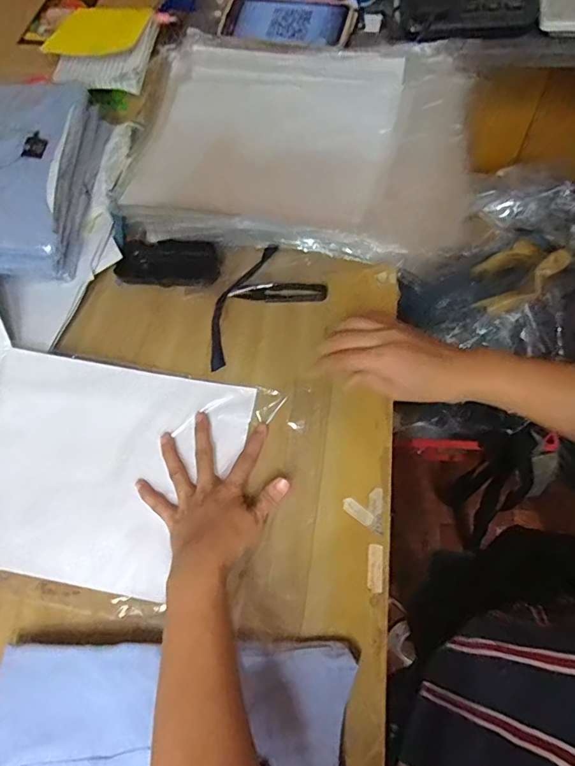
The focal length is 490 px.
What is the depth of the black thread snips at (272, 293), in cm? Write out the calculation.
Edge pixels: (228, 293), (327, 293)
True size: about 10.7 cm
Size in pixels = 327 - 228 = 99 px
Distance = focal length * true size / size in pixels = 490 * 10.7 / 99 = 53.0 cm
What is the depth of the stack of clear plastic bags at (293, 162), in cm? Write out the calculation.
Edge pixels: (120, 174), (470, 196)
True size: about 38.4 cm
Size in pixels = sqrt((470 - 120)^2 + (196 - 174)^2) = 351 px
Distance = focal length * true size / size in pixels = 490 * 38.4 / 351 = 53.6 cm
